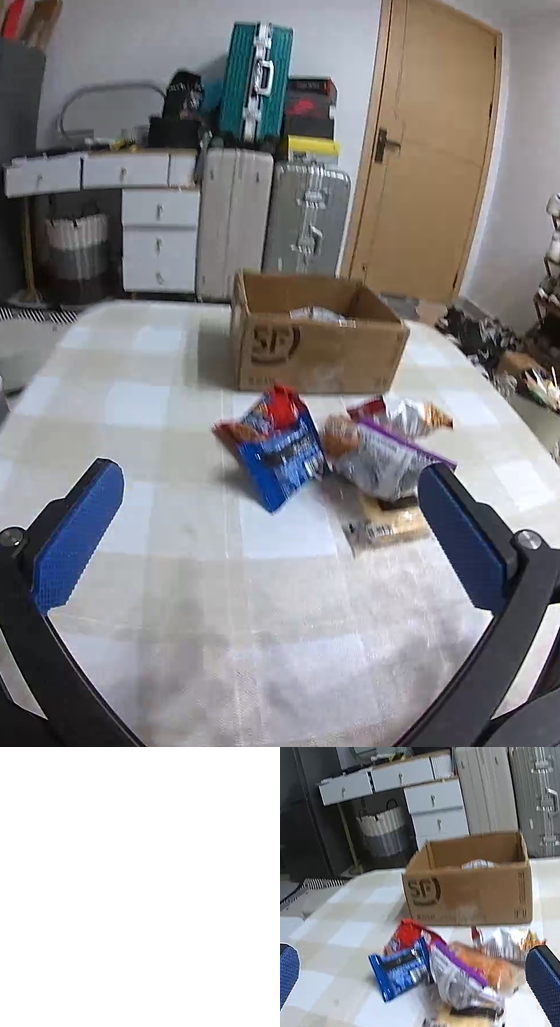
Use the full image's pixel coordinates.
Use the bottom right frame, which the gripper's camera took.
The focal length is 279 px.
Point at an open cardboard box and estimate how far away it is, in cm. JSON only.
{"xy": [467, 890], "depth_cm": 40.5}
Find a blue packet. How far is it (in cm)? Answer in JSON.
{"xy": [399, 971], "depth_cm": 34.2}
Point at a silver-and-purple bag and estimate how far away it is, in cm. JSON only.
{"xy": [461, 978], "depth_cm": 26.6}
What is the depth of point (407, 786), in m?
1.63
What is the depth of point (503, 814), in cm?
148.0
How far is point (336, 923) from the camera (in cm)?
54.9
